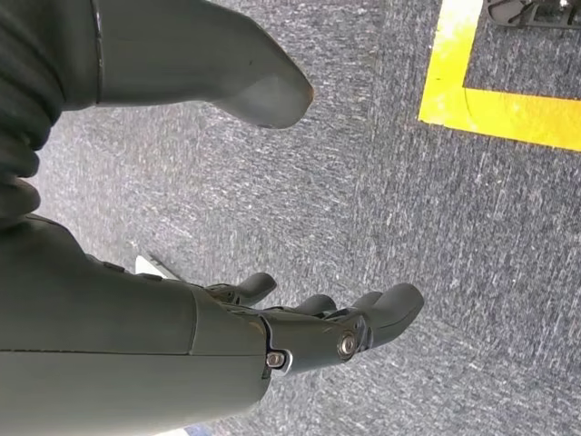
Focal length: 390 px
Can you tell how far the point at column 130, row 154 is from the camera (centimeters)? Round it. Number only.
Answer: 132
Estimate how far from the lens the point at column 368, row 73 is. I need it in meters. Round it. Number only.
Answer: 0.69
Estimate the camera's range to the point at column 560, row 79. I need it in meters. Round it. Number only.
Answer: 0.50
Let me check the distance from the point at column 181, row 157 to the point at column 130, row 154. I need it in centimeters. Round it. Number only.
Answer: 30
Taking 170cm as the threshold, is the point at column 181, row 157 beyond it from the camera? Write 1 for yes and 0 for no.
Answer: 0
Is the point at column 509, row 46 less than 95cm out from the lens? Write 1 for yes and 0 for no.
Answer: 1
